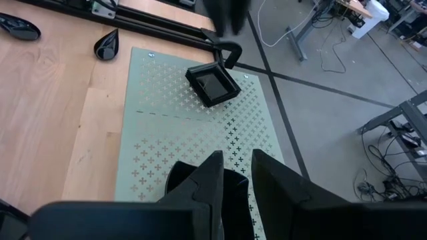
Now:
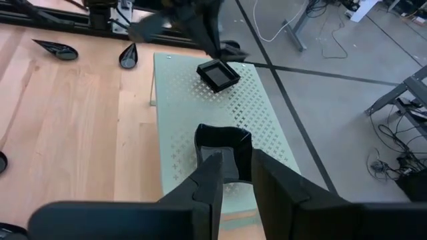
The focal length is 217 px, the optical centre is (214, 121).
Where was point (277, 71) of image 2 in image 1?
[275, 78]
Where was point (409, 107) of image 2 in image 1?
[401, 130]
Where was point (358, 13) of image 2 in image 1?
[361, 30]
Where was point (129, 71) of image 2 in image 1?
[105, 64]
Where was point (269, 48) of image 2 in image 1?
[269, 53]
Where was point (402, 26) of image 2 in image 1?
[400, 48]
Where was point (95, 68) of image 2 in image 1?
[61, 54]
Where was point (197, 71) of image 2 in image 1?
[186, 76]
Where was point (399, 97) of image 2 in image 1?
[392, 119]
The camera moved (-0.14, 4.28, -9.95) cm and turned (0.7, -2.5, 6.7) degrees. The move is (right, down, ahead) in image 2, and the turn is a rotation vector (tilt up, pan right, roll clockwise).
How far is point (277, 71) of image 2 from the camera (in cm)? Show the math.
Match in image 1: (275, 78)
Lens distortion: small
With the camera's turn undone = (275, 78) rotated by (-0.7, 2.5, -6.7) degrees = (280, 73)
Shift in x = 280 - 277 = 3 px, too small to triangulate
Depth by eye ≈ 236.6 cm
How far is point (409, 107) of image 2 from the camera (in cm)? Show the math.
Match in image 1: (401, 130)
Lens distortion: small
With the camera's turn undone = (401, 130) rotated by (-0.7, 2.5, -6.7) degrees = (418, 110)
Shift in x = 418 - 409 = 9 px, too small to triangulate
Depth by eye ≈ 222.1 cm
